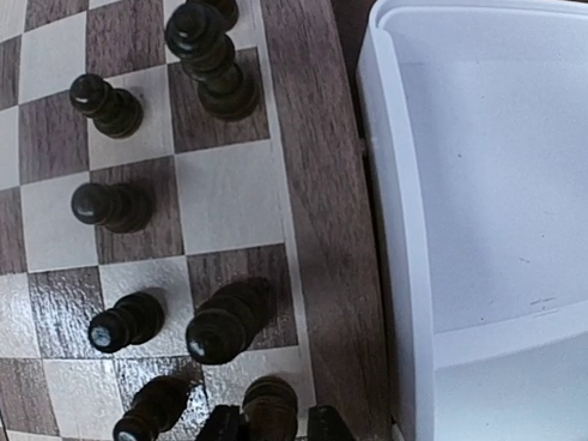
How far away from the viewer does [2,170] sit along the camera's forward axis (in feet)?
0.392

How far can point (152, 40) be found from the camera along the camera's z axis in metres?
0.120

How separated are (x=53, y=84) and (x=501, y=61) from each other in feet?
0.550

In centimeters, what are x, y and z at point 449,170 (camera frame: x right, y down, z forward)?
(5.5, -1.7, 13.6)

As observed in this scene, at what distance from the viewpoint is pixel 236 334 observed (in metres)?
0.081

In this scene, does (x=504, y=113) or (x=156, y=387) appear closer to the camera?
(x=156, y=387)

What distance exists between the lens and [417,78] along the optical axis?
0.138 meters

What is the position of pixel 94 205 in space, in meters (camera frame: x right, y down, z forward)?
(-0.049, -0.003, 0.092)

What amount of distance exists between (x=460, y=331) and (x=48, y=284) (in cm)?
14.3

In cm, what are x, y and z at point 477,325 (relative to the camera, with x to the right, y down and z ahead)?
(6.7, 3.8, 13.4)

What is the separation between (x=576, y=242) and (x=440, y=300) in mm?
64

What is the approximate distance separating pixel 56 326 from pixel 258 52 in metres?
0.112

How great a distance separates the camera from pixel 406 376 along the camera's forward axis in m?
0.106

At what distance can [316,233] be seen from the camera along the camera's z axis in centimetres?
11.7

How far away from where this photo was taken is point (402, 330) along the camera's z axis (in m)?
0.107

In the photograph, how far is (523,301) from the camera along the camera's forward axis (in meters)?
0.134

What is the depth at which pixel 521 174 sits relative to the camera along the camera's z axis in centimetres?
13.6

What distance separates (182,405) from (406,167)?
0.314 ft

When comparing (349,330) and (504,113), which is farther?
(504,113)

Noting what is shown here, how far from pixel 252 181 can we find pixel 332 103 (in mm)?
34

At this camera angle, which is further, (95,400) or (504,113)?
(504,113)
